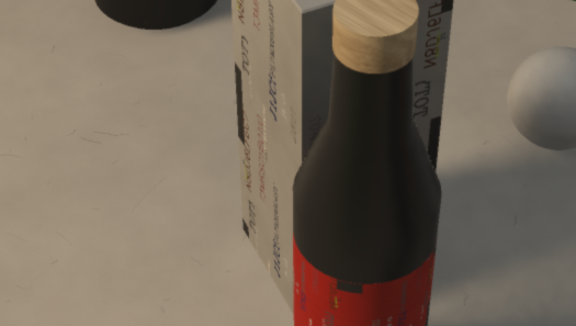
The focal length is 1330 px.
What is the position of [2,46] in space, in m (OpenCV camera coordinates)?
(-0.174, -0.071, 0.811)

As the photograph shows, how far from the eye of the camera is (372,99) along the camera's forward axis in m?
0.479

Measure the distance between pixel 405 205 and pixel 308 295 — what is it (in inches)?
2.71

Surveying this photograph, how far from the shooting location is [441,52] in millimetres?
565

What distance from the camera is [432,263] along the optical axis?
0.551 meters

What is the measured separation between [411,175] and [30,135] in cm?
31.7

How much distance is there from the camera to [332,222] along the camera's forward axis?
0.514 metres

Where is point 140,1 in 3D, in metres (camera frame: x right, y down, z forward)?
(-0.088, -0.097, 0.801)

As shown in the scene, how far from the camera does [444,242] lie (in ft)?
2.289

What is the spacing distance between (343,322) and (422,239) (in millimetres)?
53

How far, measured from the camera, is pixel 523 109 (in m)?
0.716

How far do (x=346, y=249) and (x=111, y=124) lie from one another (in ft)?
0.919

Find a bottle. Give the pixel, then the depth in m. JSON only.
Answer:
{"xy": [364, 228], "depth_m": 0.511}

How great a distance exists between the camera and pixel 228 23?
824 mm

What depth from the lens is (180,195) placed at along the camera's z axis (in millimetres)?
723

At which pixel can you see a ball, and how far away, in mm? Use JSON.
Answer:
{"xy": [560, 98], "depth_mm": 705}
